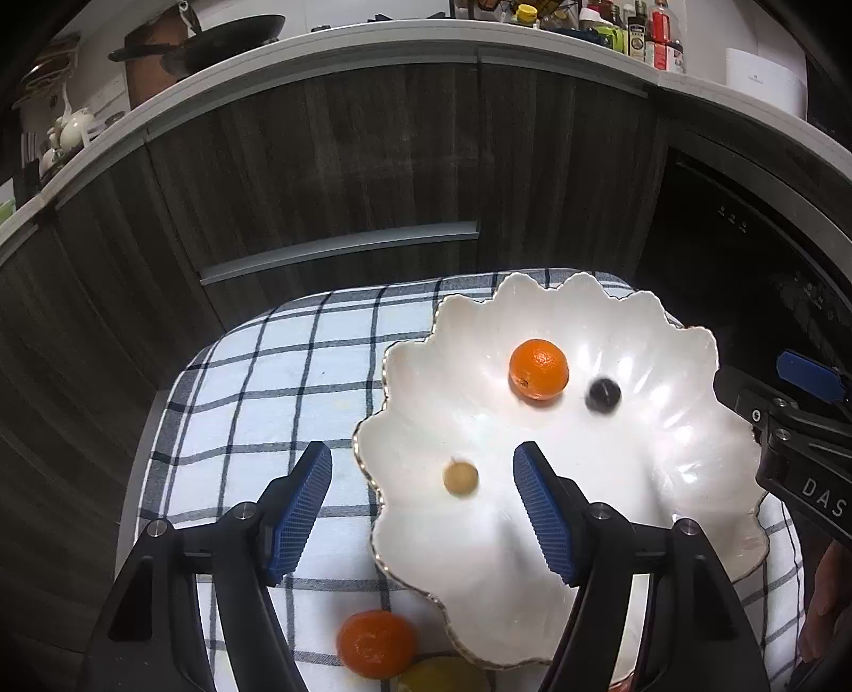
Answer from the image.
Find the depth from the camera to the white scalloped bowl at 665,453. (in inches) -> The white scalloped bowl at 665,453 sits about 8 in away.
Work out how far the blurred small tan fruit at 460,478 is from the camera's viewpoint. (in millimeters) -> I'd estimate 198 mm.
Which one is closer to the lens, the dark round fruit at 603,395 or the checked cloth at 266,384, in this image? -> I'd say the dark round fruit.
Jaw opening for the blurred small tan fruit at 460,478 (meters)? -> I'd say 0.02 m.
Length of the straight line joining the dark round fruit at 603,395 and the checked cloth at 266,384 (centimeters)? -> ~29 cm
